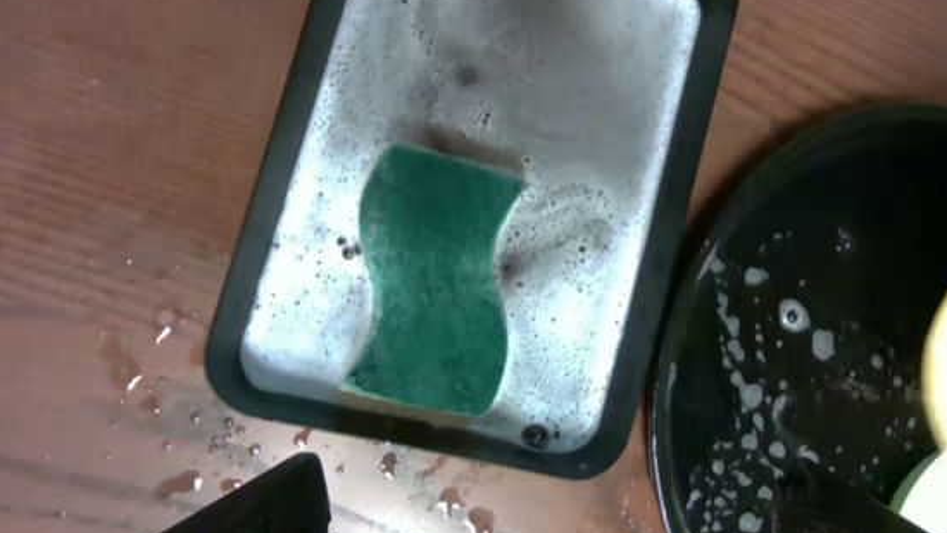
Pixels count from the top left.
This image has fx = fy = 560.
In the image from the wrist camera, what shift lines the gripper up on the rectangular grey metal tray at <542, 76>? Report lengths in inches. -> Left: 0.2 inches; up: 1.7 inches.
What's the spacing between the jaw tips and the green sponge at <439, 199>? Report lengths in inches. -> About 7.5 inches.
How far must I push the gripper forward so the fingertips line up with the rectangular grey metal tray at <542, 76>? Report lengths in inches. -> About 9.1 inches.
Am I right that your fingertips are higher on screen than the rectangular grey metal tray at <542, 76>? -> No.
